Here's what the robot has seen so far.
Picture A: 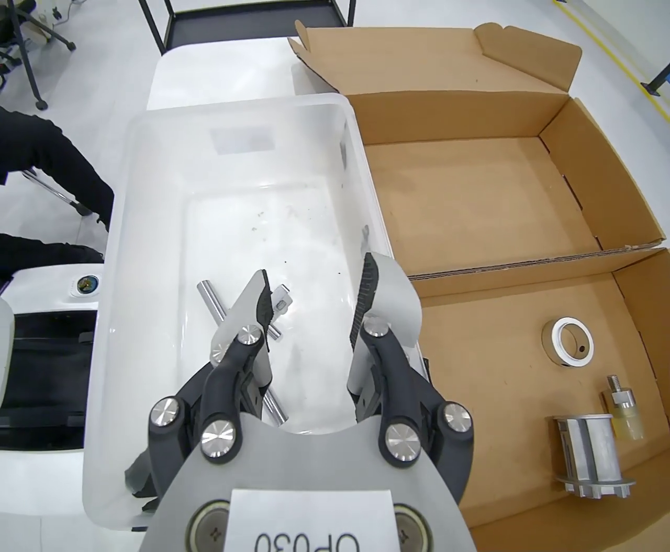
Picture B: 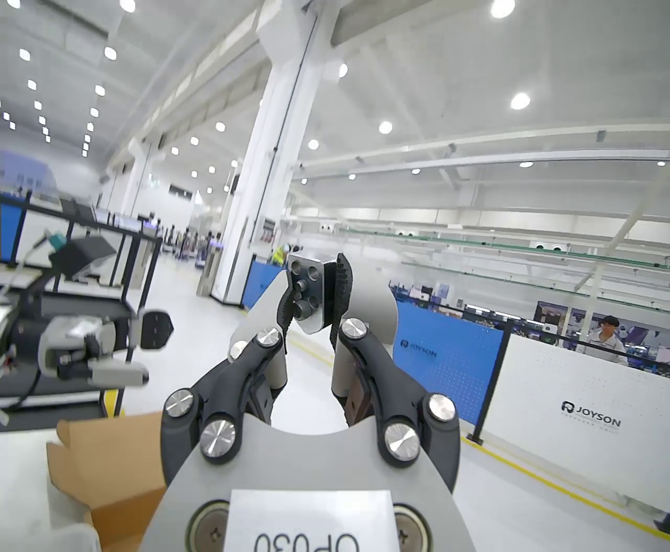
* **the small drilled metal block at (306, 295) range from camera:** 12 centimetres
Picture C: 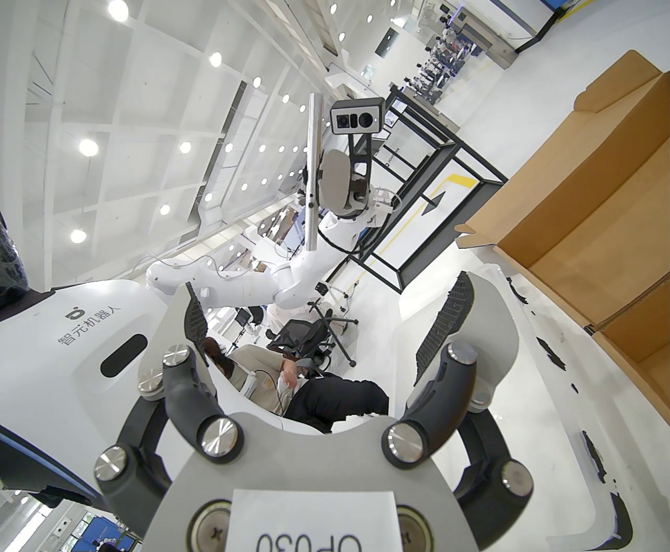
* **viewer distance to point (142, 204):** 385 centimetres
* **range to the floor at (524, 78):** 260 centimetres
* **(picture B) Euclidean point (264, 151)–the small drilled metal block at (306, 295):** 418 centimetres
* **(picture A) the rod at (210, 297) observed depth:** 25 centimetres
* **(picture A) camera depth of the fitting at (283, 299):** 24 centimetres
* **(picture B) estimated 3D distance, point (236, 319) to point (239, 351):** 406 centimetres
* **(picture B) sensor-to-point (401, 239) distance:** 572 centimetres
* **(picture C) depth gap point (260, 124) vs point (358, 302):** 142 centimetres
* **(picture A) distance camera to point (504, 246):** 29 centimetres
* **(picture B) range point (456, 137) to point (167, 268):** 591 centimetres
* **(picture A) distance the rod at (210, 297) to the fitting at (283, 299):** 7 centimetres
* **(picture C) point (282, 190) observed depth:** 621 centimetres
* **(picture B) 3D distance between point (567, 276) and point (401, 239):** 299 centimetres
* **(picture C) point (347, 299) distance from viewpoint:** 391 centimetres
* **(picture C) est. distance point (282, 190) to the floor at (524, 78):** 485 centimetres
